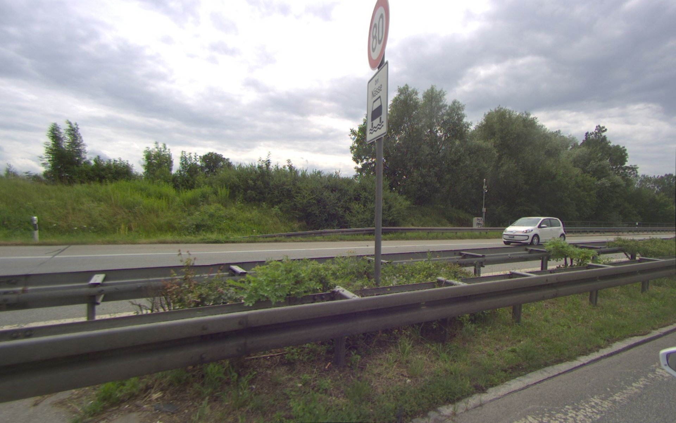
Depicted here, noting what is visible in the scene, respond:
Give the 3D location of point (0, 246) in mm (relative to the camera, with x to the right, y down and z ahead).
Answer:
(-10545, 963, 10740)

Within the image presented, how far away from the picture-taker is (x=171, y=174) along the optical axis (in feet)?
74.8

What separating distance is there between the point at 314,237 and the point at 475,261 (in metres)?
12.8

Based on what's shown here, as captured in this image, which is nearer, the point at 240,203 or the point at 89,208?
the point at 89,208

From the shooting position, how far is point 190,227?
18520mm

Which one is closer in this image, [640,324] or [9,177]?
[640,324]

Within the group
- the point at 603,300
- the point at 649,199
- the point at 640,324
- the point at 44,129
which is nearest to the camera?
the point at 640,324

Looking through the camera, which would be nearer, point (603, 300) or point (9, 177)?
point (603, 300)

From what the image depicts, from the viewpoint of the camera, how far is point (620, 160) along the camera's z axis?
224 ft

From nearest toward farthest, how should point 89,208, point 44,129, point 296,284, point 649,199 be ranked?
point 296,284, point 89,208, point 44,129, point 649,199

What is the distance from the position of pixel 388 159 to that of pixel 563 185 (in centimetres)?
1912

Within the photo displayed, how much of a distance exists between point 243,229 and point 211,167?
237 inches

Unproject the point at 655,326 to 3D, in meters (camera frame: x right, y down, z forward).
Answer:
(4.44, 1.53, 4.89)

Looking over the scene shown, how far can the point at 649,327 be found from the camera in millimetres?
4776

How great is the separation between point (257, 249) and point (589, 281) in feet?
32.4

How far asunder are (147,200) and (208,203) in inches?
128

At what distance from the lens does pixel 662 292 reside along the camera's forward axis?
654cm

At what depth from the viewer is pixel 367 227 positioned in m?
20.4

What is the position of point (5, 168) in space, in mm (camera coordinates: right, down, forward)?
(-19280, -2504, 19960)

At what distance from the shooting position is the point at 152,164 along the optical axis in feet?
78.7

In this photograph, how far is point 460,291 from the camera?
132 inches

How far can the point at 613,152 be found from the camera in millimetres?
64799

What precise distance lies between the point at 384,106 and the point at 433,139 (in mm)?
32708
